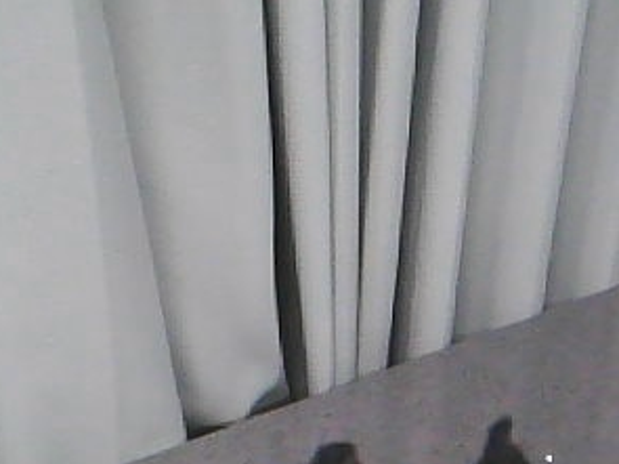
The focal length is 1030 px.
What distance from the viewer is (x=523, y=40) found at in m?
0.820

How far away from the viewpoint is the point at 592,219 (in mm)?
943

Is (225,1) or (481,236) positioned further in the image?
(481,236)

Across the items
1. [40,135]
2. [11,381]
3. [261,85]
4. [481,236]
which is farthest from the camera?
[481,236]

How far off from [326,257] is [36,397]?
0.733 feet

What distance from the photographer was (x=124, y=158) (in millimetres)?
628

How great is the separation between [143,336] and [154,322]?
0.038 ft

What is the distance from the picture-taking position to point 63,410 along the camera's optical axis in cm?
67.3

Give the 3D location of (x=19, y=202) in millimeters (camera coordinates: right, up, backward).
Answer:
(-161, 17, -606)

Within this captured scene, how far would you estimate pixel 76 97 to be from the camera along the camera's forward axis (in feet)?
1.925

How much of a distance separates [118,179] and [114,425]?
0.169 metres

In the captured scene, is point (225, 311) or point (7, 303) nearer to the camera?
point (7, 303)

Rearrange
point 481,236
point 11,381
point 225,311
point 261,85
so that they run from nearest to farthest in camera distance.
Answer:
point 11,381 < point 261,85 < point 225,311 < point 481,236

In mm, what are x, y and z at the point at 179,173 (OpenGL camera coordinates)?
(-85, 39, -700)

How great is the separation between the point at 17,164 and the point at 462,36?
1.126 feet

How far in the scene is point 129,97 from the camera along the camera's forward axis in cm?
64.3

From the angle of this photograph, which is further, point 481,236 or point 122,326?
point 481,236

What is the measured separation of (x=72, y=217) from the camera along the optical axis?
24.29 inches

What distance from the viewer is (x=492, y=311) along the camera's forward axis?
3.019 feet

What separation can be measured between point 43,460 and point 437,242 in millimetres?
343

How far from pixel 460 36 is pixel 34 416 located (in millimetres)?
397

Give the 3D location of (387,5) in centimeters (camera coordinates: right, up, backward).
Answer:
(5.5, 16.0, -72.6)

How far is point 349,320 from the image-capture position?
0.814 meters
